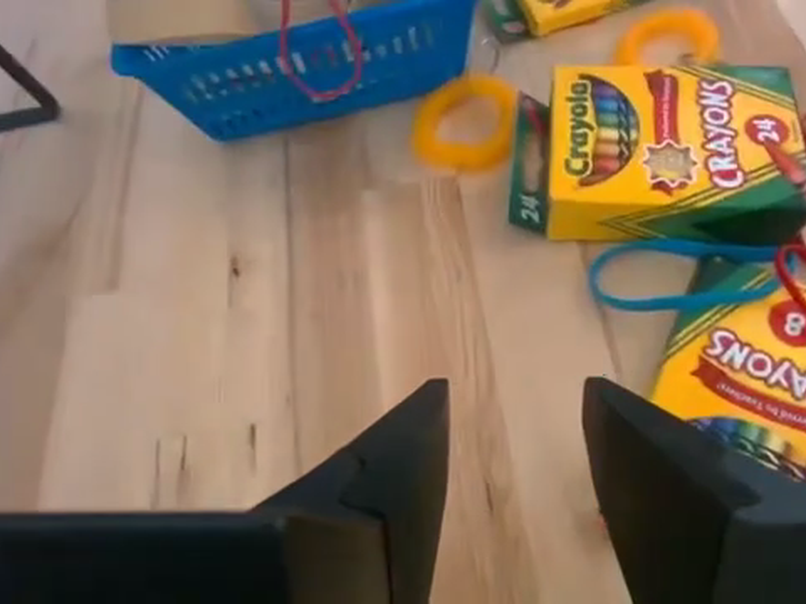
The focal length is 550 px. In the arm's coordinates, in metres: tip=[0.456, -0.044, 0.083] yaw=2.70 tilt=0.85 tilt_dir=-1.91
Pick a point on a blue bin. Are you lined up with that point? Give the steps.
Blue bin: at (224, 84)
Spot straight below the gripper: (531, 485)
Error right in the picture ≈ -0.118 m
Error up in the picture ≈ 0.154 m
Picture right, in the arm's axes = (cos(yaw), sin(yaw)) = (cos(2.70), sin(2.70)) = (-0.904, 0.427)
Picture up, in the arm's axes = (-sin(yaw), cos(yaw)) = (-0.427, -0.904)
Move = error right * picture right + error up * picture up = -0.118 * (-0.904, 0.427) + 0.154 * (-0.427, -0.904) = (0.041, -0.190) m
Goal = tip + move = (0.456, -0.044) + (0.041, -0.190) = (0.497, -0.234) m
Distance to move = sqrt(0.041^2 + (-0.190)^2) = 0.194 m
Lined up (within 0.02 m)? 0.194 >= 0.02, so no
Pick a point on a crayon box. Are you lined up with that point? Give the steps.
Crayon box: at (675, 143)
Spot straight below the gripper: (531, 485)
Error right in the picture ≈ 0.064 m
Error up in the picture ≈ 0.123 m
Picture right, in the arm's axes = (cos(yaw), sin(yaw)) = (cos(2.70), sin(2.70)) = (-0.904, 0.427)
Picture up, in the arm's axes = (-sin(yaw), cos(yaw)) = (-0.427, -0.904)
Move = error right * picture right + error up * picture up = 0.064 * (-0.904, 0.427) + 0.123 * (-0.427, -0.904) = (-0.110, -0.084) m
Goal = tip + move = (0.456, -0.044) + (-0.110, -0.084) = (0.346, -0.128) m
Distance to move = sqrt((-0.110)^2 + (-0.084)^2) = 0.138 m
Lined up (within 0.02 m)? 0.138 >= 0.02, so no
